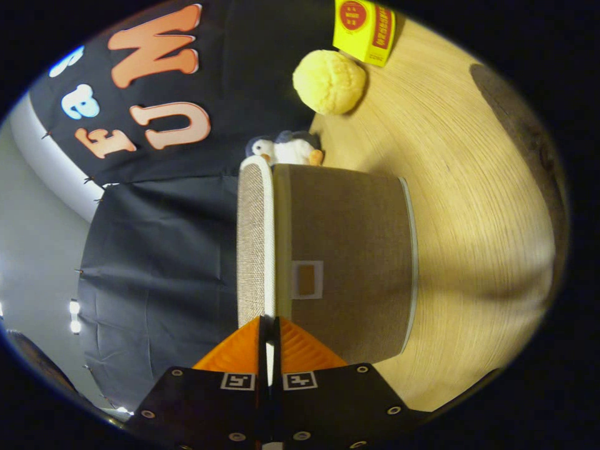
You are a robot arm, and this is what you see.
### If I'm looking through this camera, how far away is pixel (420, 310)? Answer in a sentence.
Measured from the camera, pixel (420, 310) is 19.9 centimetres away.

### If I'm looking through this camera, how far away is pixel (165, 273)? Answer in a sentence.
Measured from the camera, pixel (165, 273) is 80.2 centimetres away.

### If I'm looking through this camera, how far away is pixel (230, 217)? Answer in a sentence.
Measured from the camera, pixel (230, 217) is 97.9 centimetres away.

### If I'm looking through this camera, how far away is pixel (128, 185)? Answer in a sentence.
Measured from the camera, pixel (128, 185) is 99.4 centimetres away.

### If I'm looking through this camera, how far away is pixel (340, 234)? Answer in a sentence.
Measured from the camera, pixel (340, 234) is 18.2 centimetres away.

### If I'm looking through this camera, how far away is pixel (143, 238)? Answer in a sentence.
Measured from the camera, pixel (143, 238) is 86.8 centimetres away.

